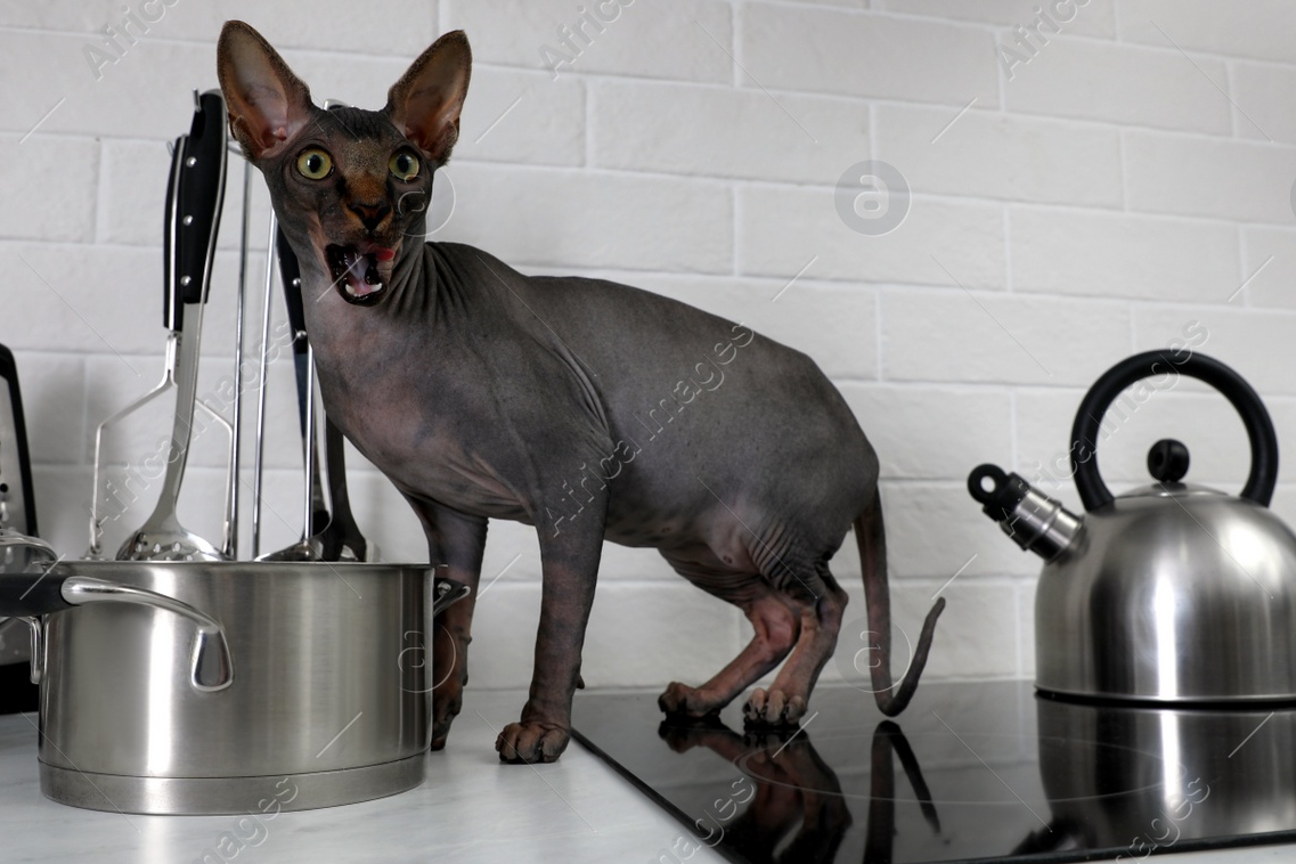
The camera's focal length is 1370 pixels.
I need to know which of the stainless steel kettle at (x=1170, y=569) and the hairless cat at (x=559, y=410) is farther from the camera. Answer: The stainless steel kettle is the more distant one.
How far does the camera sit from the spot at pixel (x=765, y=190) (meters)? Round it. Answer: It's roughly 1.11 m from the lens.
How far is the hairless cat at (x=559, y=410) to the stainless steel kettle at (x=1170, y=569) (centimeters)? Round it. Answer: approx 44 cm
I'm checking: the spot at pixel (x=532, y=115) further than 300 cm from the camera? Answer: no
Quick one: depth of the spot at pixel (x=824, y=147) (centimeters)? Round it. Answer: It's about 113 cm away.
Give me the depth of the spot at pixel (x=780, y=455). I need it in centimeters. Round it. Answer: Its depth is about 79 cm.
